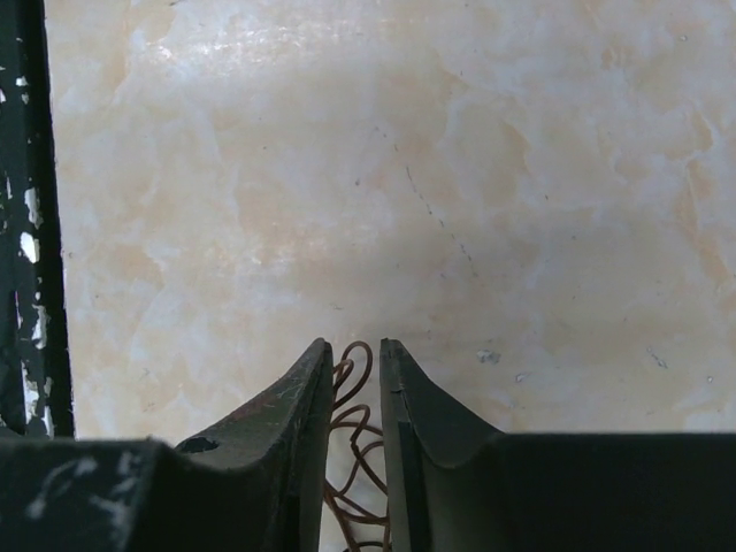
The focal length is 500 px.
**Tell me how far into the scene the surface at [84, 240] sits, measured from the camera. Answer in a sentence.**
It's 19.5 centimeters away.

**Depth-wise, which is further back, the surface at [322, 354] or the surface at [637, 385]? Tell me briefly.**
Looks like the surface at [637, 385].

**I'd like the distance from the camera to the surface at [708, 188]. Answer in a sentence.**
I'd say 18.5 centimeters.

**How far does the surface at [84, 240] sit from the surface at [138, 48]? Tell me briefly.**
About 7.8 centimeters.

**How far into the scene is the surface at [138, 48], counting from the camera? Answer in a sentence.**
I'd say 19.2 centimeters.

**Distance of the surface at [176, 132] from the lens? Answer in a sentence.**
It's roughly 19.3 centimeters from the lens.

